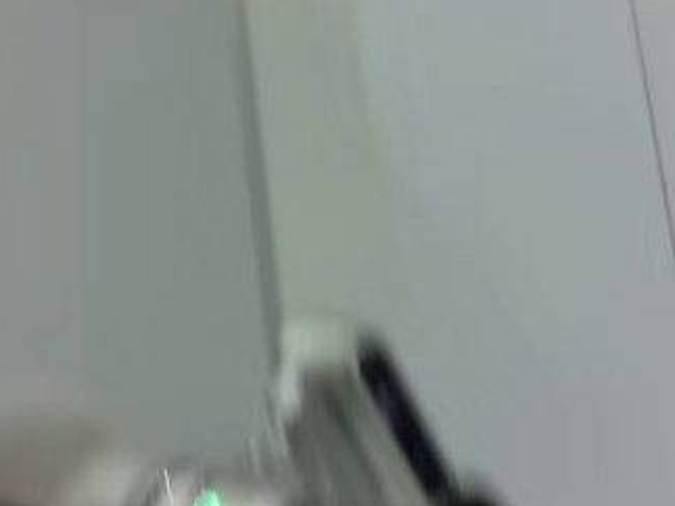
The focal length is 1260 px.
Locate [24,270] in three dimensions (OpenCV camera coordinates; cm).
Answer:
(-36.8, 2.1, 148.1)

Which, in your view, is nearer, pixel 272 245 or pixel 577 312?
pixel 577 312

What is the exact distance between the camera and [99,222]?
151.1 centimetres

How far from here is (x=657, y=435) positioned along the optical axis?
0.825 meters

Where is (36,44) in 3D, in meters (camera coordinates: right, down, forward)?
(-0.363, -0.251, 1.526)

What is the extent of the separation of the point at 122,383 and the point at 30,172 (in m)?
0.274

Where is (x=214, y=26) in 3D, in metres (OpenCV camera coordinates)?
(-0.155, -0.285, 1.586)

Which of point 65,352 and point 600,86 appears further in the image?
point 65,352

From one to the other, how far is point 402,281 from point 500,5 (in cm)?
29.6

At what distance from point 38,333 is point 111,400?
116mm

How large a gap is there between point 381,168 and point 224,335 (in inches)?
16.67

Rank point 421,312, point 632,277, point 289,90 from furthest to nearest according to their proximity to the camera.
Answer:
point 289,90 → point 421,312 → point 632,277

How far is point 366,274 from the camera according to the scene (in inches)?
49.15

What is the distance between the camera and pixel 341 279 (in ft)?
4.302

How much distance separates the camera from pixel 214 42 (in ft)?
5.191

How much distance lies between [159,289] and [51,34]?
33.7 cm

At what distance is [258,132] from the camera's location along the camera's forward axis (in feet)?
5.103

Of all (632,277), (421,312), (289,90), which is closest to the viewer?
(632,277)

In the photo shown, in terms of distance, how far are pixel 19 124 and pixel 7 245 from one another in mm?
147

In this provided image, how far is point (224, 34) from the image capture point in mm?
1587

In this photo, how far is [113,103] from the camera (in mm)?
1539

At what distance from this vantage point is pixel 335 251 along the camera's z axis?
1325mm

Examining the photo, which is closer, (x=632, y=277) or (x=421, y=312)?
(x=632, y=277)
